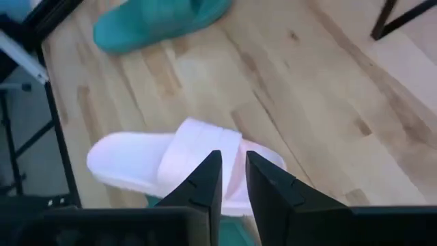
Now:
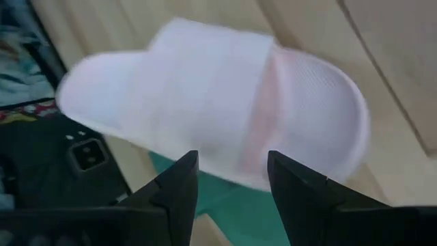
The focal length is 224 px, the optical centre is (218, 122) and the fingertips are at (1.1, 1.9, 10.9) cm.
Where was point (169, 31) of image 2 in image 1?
[188, 123]
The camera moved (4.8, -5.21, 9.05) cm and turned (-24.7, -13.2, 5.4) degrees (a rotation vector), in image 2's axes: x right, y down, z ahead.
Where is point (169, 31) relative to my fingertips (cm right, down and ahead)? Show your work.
In image 1: (188, 123)
Lens distortion: small
Corrected for the turn = (188, 123) rotated by (24.7, 13.2, -5.4) degrees = (236, 21)
Disparity in x = 236 - 169 = 67 px
Pixels from centre = 236 - 218 = 18 px
Depth = (focal length * move right - pixels from centre * move ahead) / disparity = (224 * 4.8 - 18 * 9.05) / 67 = (1075.2 - 162.9) / 67 = 912.3 / 67 = 13.6 cm
Right of the camera = (x - centre x) * depth / focal length = (169 - 218) * 13.6 / 224 = -3.0 cm
Down from the camera = (y - centre y) * depth / focal length = (31 - 122) * 13.6 / 224 = -5.5 cm
From the fingertips = (right, down, depth) - fingertips = (-3.0, -5.5, 13.6) - (1.1, 1.9, 10.9) = (-4.1, -7.4, 2.7) cm
Between the fingers? no
